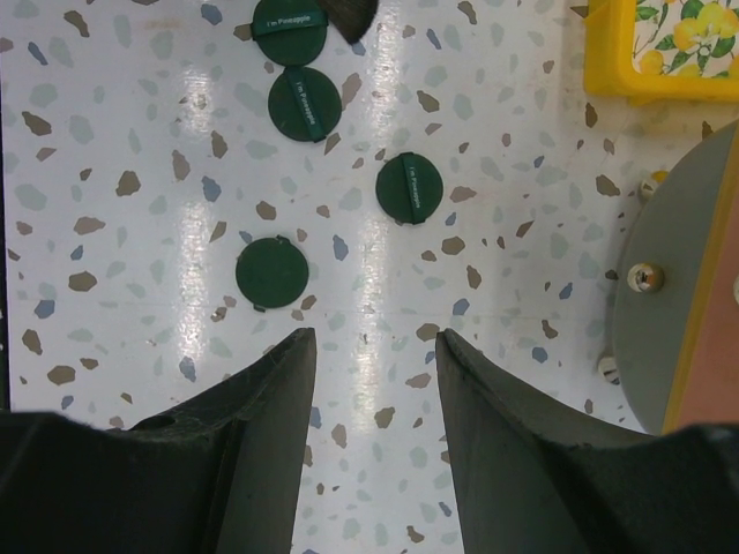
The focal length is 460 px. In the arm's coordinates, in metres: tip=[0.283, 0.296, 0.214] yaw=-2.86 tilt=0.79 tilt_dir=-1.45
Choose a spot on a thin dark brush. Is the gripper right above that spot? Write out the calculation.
Thin dark brush: at (352, 16)
Where the gripper would land: (335, 282)
Error right in the picture ≈ 0.014 m
Error up in the picture ≈ 0.192 m
Picture right, in the arm's axes = (cos(yaw), sin(yaw)) = (cos(-2.86), sin(-2.86)) = (-0.961, -0.278)
Picture up, in the arm's axes = (-sin(yaw), cos(yaw)) = (0.278, -0.961)
Move = error right × picture right + error up × picture up = 0.014 × (-0.961, -0.278) + 0.192 × (0.278, -0.961) = (0.040, -0.188) m
New position = tip + move = (0.283, 0.296) + (0.040, -0.188) = (0.323, 0.108) m
Length of the move = √(0.040² + (-0.188)²) = 0.192 m
Lined up (within 0.02 m)? 0.192 ≥ 0.02, so no
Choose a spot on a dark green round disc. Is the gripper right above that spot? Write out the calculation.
Dark green round disc: at (270, 266)
Where the gripper would land: (335, 282)
Error right in the picture ≈ -0.047 m
Error up in the picture ≈ 0.013 m
Picture right, in the arm's axes = (cos(yaw), sin(yaw)) = (cos(-2.86), sin(-2.86)) = (-0.961, -0.278)
Picture up, in the arm's axes = (-sin(yaw), cos(yaw)) = (0.278, -0.961)
Move = error right × picture right + error up × picture up = -0.047 × (-0.961, -0.278) + 0.013 × (0.278, -0.961) = (0.049, 0.001) m
New position = tip + move = (0.283, 0.296) + (0.049, 0.001) = (0.332, 0.297) m
Length of the move = √(0.049² + 0.001²) = 0.049 m
Lined up (within 0.02 m)? 0.049 ≥ 0.02, so no
